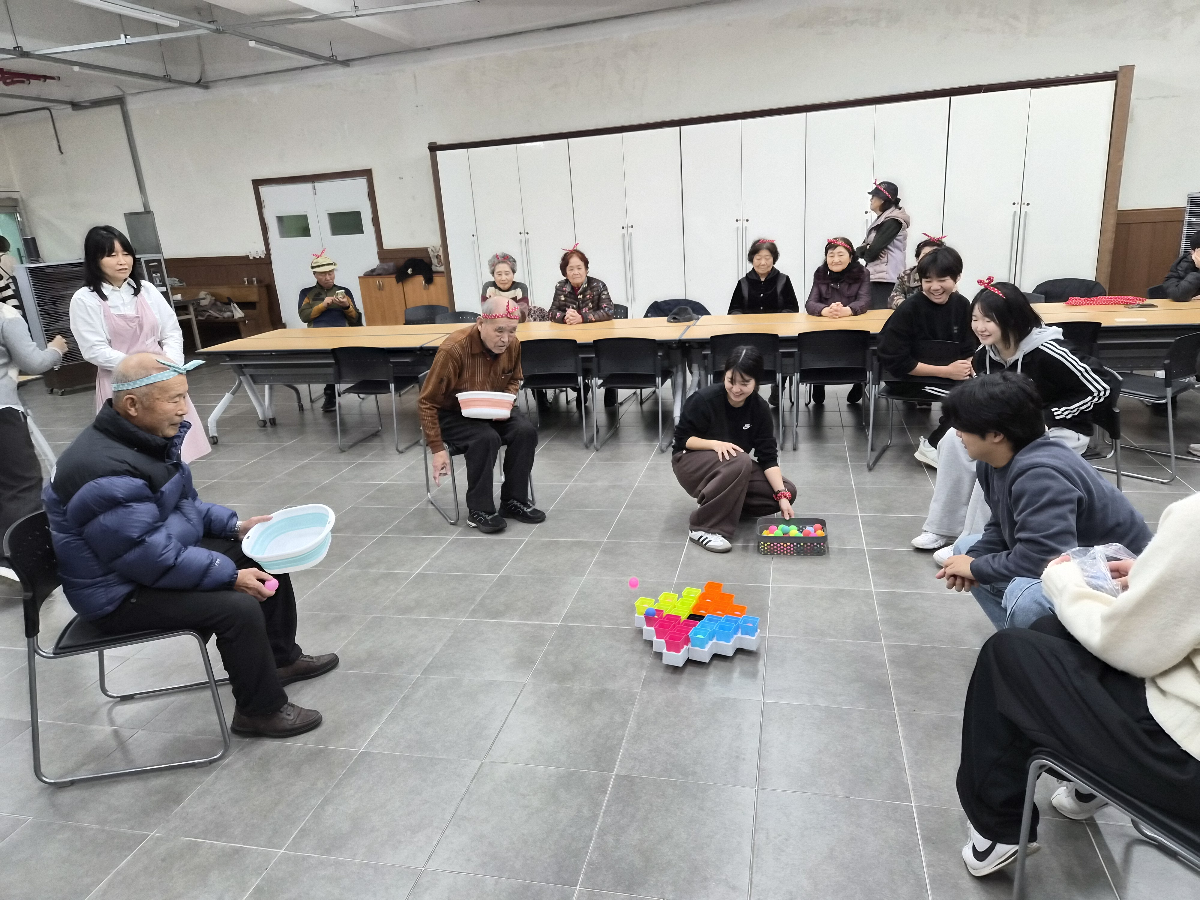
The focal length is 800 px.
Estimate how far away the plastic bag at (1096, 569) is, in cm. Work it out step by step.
Edges: (1065, 554), (1134, 554)
Real span ~ 13.9 cm
Span in pixels = 1134 - 1065 = 69 px
Depth = focal length * real span / span in pixels = 800 * 13.9 / 69 = 161.2 cm
